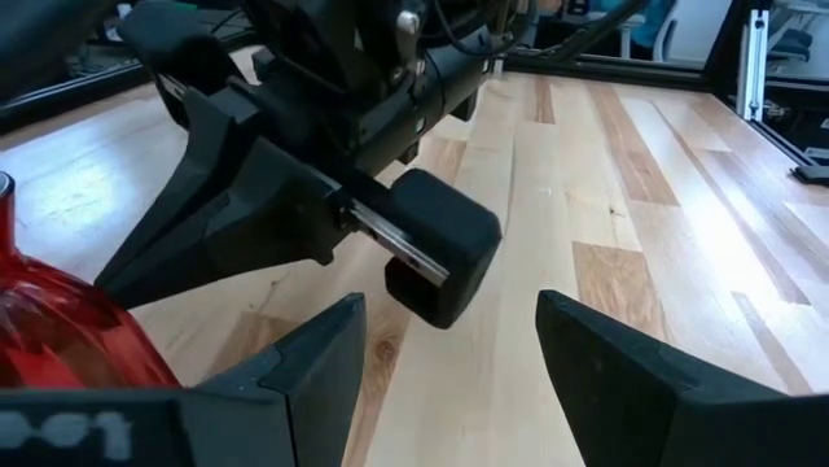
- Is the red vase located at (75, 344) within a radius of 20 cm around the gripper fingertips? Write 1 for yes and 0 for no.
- 1
